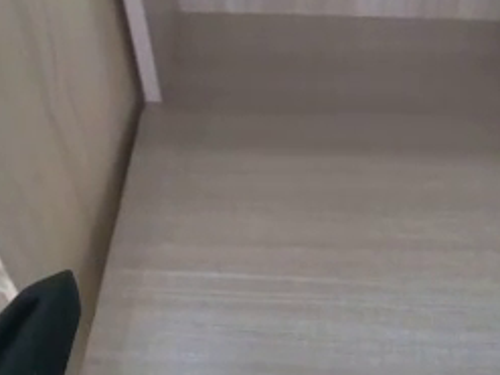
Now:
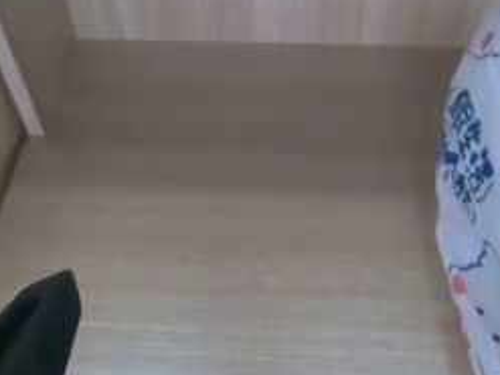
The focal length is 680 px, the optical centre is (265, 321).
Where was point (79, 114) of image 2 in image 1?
[192, 83]
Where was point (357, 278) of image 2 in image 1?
[479, 235]
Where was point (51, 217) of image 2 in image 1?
[179, 178]
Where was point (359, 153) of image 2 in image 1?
[465, 120]
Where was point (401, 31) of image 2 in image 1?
[496, 6]
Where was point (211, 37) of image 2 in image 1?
[311, 11]
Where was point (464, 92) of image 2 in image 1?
out of view
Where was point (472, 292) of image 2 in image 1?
out of view
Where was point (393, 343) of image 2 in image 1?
out of view
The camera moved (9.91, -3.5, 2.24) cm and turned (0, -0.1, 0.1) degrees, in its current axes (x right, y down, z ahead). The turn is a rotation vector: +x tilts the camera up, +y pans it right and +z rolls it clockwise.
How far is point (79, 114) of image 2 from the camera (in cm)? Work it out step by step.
Match in image 1: (192, 83)
Lens distortion: small
With the camera's turn undone = (192, 83) rotated by (0, 0.1, -0.1) degrees = (193, 83)
Shift in x = 193 - 79 = 114 px
Pixels from centre = 193 - 265 = -72 px
Depth = (focal length * move right - pixels from centre * move ahead) / shift = (680 * 9.91 - (-72) * 2.24) / 114 = (6738.8 - (-161.28)) / 114 = 6900.08 / 114 = 60.5 cm
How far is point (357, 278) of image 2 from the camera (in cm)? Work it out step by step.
Match in image 1: (479, 235)
Lens distortion: small
With the camera's turn undone = (479, 235) rotated by (0, 0.1, -0.1) degrees = (480, 235)
Shift in x = 480 - 357 = 123 px
Pixels from centre = 480 - 265 = 215 px
Depth = (focal length * move right - pixels from centre * move ahead) / shift = (680 * 9.91 - 215 * 2.24) / 123 = (6738.8 - 481.6) / 123 = 6257.2 / 123 = 50.9 cm
